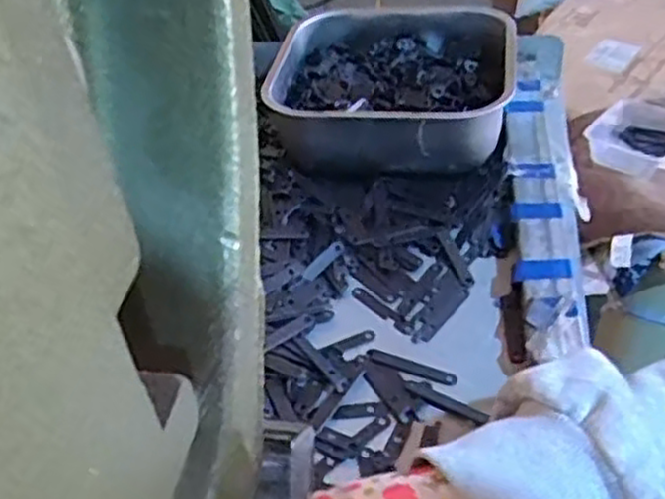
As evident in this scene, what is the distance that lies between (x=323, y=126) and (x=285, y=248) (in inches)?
3.64

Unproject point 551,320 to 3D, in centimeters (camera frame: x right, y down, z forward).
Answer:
(12.0, 3.9, 43.0)

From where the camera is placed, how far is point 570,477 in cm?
28.4

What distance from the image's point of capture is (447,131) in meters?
0.527

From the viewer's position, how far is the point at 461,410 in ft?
1.361

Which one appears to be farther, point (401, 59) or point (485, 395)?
point (401, 59)

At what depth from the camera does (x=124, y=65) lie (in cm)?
15.2

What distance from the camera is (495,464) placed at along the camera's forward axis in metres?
0.293

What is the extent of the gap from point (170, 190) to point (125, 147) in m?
0.013

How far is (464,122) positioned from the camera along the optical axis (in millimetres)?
520

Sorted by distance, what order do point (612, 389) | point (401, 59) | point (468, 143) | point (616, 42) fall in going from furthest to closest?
point (616, 42), point (401, 59), point (468, 143), point (612, 389)

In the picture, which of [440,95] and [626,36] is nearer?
[440,95]

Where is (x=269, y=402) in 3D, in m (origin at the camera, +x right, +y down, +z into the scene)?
(-0.035, 0.084, 0.423)

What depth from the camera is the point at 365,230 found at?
1.737 ft

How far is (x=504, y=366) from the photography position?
43.6cm

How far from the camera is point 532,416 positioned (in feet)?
1.039

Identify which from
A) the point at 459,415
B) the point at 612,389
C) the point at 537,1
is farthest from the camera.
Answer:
the point at 537,1

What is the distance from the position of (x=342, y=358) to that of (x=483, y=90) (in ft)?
0.884

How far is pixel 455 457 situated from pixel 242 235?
18.1cm

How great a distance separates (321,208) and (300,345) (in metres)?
0.126

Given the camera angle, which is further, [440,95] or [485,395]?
[440,95]

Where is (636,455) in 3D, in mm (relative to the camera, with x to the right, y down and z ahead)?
(108, 73, 280)

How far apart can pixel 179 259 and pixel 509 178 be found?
419mm
